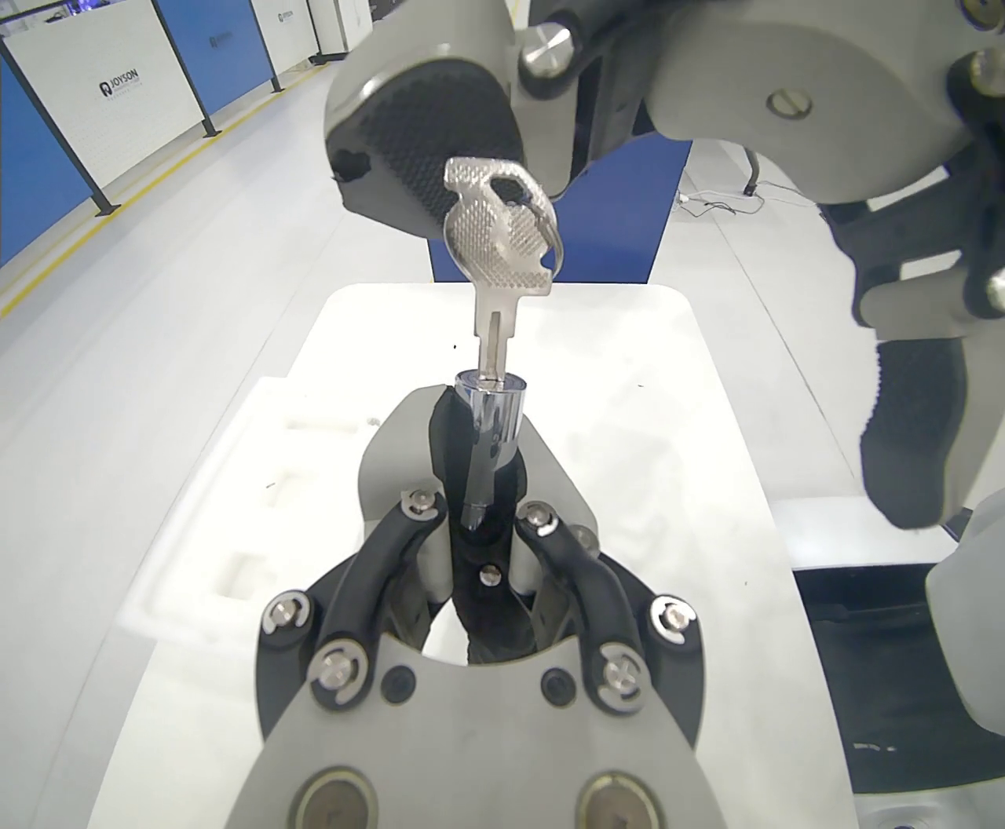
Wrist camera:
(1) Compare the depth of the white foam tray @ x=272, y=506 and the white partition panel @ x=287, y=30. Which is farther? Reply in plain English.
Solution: Given the white foam tray @ x=272, y=506 and the white partition panel @ x=287, y=30, the farther one from the lens is the white partition panel.
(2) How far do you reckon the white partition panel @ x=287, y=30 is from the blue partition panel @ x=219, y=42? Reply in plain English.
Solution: A string stretched from the white partition panel @ x=287, y=30 to the blue partition panel @ x=219, y=42 would measure 117.0 cm.
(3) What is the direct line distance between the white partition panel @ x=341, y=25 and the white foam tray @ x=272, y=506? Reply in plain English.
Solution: A straight line from the white partition panel @ x=341, y=25 to the white foam tray @ x=272, y=506 would be 630.9 cm long.
